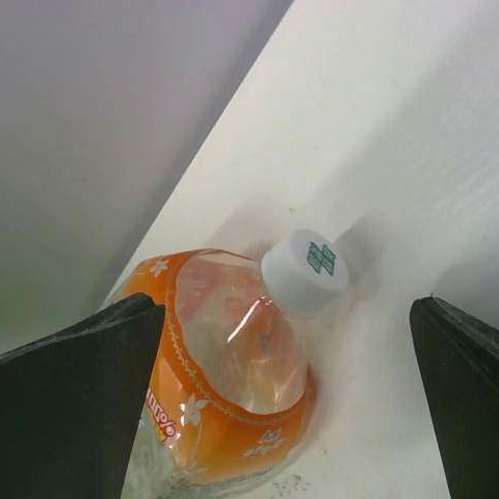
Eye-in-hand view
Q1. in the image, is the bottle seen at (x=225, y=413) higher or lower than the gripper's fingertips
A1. lower

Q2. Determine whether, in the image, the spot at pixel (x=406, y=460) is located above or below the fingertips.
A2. below

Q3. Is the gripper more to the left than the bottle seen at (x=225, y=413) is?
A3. no

